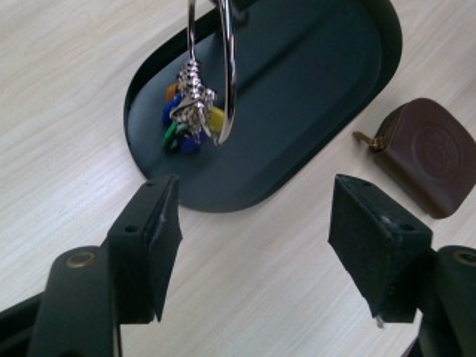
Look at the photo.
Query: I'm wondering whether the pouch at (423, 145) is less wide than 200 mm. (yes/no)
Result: yes
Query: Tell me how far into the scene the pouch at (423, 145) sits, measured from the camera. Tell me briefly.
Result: Seen from the camera, the pouch at (423, 145) lies at a depth of 0.299 m.
